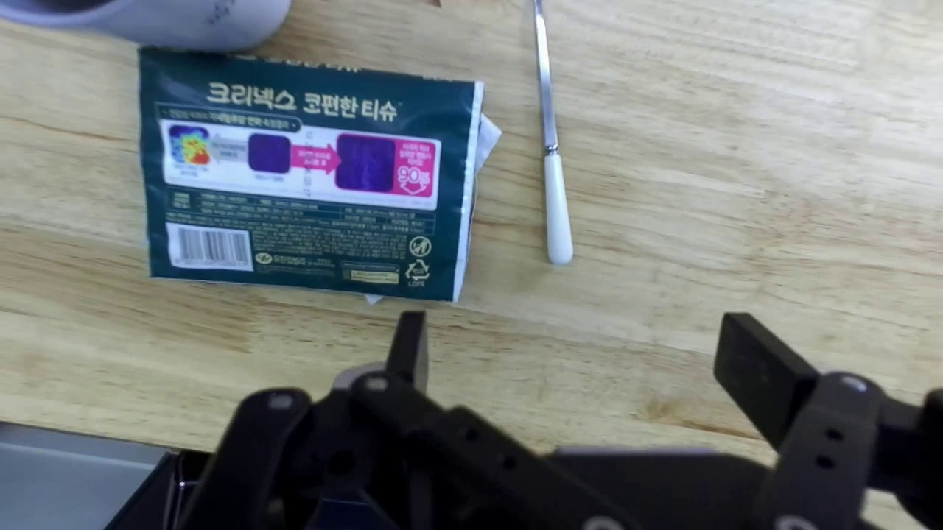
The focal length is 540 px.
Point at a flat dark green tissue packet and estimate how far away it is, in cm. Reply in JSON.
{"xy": [309, 246], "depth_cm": 27.1}
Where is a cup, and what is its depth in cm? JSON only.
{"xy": [200, 23], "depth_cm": 20.1}
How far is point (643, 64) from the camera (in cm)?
28.1
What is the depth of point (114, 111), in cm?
27.5
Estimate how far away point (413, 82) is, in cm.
25.4
